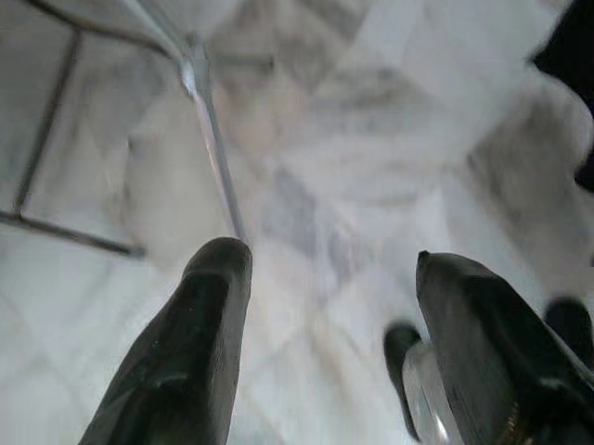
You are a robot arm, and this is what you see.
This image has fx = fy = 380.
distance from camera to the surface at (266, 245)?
~75.1 cm.
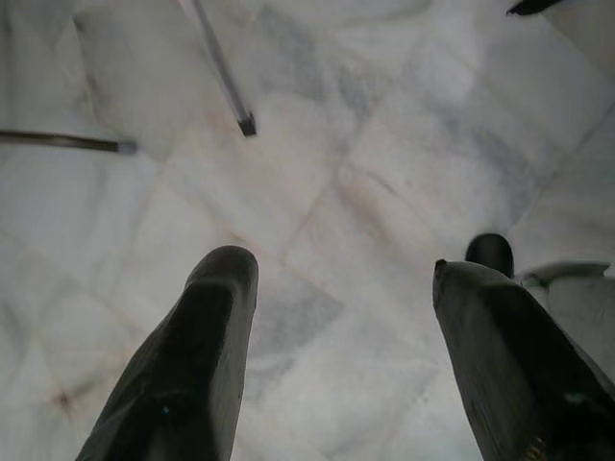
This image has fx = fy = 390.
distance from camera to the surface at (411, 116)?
~62.7 cm.
